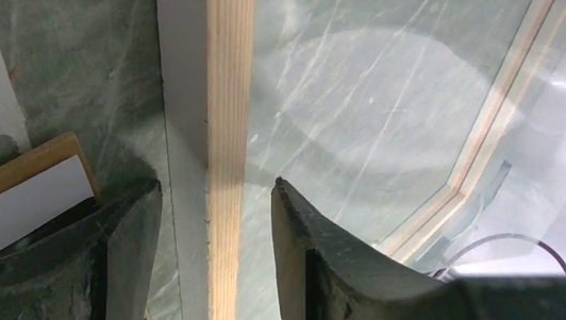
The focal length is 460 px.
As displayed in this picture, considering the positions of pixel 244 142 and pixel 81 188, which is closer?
pixel 81 188

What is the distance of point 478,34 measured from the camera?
30.1 centimetres

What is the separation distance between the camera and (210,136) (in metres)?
0.12

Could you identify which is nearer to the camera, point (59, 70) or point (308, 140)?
point (59, 70)

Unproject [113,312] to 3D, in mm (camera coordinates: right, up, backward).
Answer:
(-42, -38, -112)

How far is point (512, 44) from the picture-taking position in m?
0.37

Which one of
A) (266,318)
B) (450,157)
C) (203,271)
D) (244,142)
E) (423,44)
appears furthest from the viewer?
(450,157)

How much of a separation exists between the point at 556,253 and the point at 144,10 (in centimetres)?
81.5

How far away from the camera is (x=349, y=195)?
0.29m

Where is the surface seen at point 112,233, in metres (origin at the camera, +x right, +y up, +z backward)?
(-0.040, -0.017, -0.104)

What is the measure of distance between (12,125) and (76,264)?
40 mm

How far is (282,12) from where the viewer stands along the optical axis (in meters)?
0.15

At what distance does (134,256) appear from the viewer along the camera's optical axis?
0.13 m

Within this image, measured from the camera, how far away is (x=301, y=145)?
20.8 cm

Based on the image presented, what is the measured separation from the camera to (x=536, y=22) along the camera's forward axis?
391mm

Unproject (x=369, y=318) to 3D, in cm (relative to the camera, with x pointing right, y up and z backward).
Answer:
(1.1, -2.1, -6.4)

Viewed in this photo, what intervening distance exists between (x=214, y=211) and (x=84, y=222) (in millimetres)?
51

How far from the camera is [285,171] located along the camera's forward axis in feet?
0.69

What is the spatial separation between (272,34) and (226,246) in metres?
0.08

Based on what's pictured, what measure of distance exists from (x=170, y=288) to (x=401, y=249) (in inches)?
12.62

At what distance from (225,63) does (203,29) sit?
1.2 cm

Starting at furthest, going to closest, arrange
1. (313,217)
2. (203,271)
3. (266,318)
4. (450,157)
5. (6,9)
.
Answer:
(450,157)
(266,318)
(203,271)
(313,217)
(6,9)
